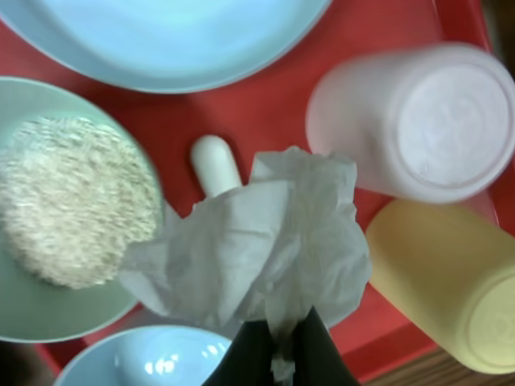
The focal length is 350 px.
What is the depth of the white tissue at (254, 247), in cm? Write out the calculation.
Real size: about 6.3 cm
Edges: (122, 268), (360, 231)
Size in pixels = sqrt((360 - 122)^2 + (268 - 231)^2) = 241 px
Distance from the camera = focal length * real size / size in pixels = 350 * 6.3 / 241 = 9.1 cm
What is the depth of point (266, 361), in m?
0.067
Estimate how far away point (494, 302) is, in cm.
14.0
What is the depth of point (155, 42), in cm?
17.8
